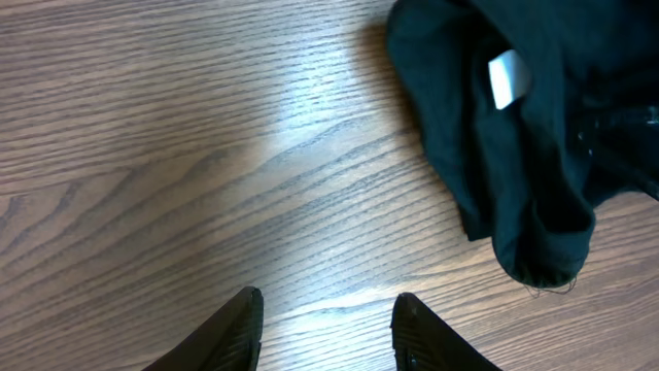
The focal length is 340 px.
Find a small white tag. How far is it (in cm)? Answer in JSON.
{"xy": [509, 70], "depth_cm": 20.1}
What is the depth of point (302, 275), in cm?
22.9
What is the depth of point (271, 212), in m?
0.217
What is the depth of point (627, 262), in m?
0.287
